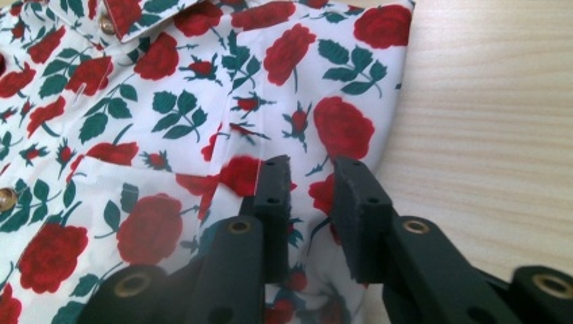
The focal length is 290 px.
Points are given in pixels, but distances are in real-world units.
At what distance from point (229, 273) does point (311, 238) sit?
1.71 inches

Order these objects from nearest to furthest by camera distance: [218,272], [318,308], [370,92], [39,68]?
[218,272], [318,308], [370,92], [39,68]

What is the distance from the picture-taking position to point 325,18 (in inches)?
6.70

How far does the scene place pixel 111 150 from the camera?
15.9 cm

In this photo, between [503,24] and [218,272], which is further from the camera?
[503,24]

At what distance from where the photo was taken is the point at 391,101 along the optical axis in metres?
0.138

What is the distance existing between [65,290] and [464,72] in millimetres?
217

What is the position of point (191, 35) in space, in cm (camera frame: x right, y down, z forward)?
(-6.1, -8.1, 18.8)

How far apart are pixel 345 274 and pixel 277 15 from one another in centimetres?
15.6

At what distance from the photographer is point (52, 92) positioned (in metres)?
0.188

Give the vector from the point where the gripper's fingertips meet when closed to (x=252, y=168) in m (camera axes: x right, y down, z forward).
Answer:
(-0.023, -0.004, 0.012)

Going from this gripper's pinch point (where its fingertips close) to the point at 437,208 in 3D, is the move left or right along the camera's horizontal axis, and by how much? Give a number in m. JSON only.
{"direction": "right", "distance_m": 0.054}

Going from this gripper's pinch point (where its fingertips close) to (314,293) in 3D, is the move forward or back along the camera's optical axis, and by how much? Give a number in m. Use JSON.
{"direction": "back", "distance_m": 0.024}

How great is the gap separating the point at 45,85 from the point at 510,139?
10.58 inches

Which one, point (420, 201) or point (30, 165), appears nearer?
point (420, 201)

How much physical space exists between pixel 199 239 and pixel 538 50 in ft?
0.622

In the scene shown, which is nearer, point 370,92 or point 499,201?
point 499,201

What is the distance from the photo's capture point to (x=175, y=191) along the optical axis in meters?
0.142

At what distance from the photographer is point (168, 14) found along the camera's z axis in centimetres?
18.2

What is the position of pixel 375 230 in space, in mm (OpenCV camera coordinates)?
(22, 17, 73)

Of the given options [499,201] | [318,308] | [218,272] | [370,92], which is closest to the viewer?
[218,272]

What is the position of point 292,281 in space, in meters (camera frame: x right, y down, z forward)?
(0.002, 0.037, 0.089)

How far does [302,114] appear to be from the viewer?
14.1 centimetres

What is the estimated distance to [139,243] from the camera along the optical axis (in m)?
0.132

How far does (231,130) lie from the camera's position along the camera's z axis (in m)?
0.151

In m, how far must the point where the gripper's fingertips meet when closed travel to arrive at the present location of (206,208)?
0.045

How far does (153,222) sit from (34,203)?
0.071 m
